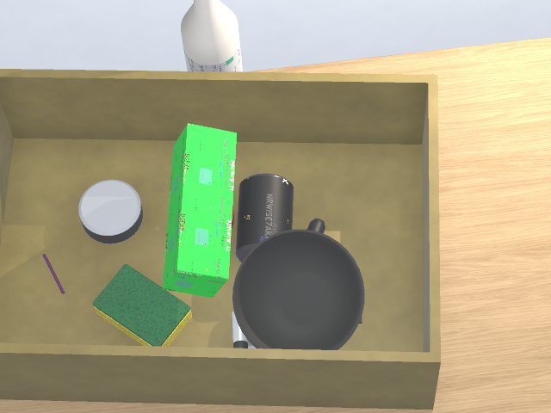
The vector from the can @ (263, 210) to the box @ (200, 211) has a length of 0.4 feet.
The camera sees the spot at pixel (176, 88) at a depth of 6.9 feet.
Relative to the camera, the bowl @ (298, 292) sits at a depth of 6.6 feet.
